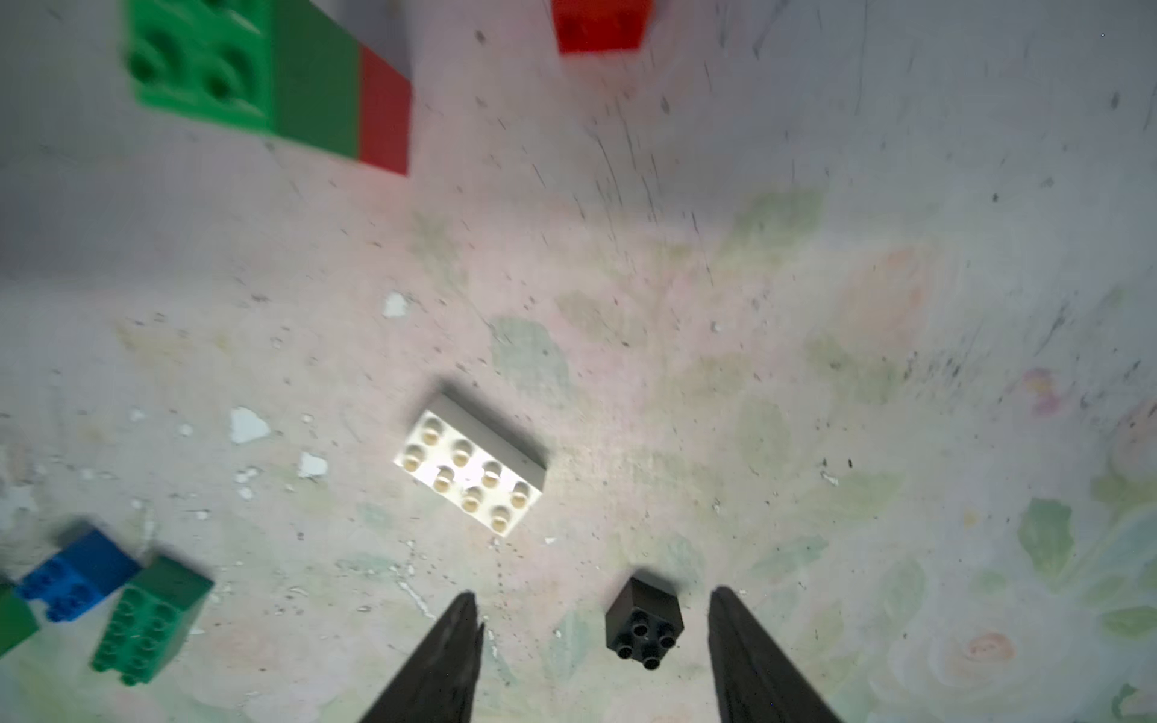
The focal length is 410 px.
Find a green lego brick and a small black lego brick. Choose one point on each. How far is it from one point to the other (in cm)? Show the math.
Green lego brick: at (163, 598), depth ≈ 21.7 cm
Small black lego brick: at (645, 621), depth ≈ 21.5 cm
Difference across the image ≈ 25.8 cm
Depth difference = 21.7 − 21.5 = 0.2 cm
Straight-line distance = √(difference across the image² + depth difference²) = √(25.8² + 0.2²) = 25.8 cm
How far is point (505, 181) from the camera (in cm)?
17.6
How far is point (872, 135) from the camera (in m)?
0.169
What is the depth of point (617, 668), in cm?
25.4
